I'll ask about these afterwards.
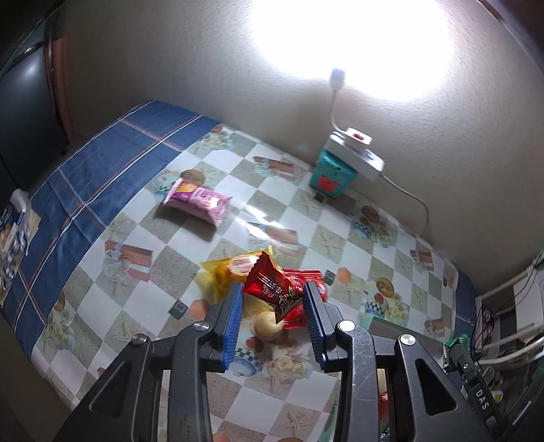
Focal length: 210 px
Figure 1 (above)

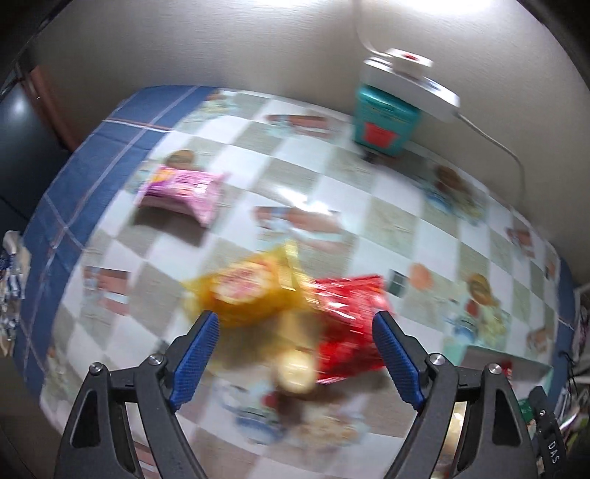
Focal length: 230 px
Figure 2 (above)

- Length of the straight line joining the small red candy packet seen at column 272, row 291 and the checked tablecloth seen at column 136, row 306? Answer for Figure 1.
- 23.1 centimeters.
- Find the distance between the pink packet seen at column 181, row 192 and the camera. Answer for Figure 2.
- 20.0 centimeters.
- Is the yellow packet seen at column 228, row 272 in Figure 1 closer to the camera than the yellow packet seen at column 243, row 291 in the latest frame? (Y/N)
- N.
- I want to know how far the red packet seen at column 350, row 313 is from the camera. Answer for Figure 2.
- 16.5 centimeters.
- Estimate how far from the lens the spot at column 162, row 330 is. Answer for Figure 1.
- 23.1 centimeters.
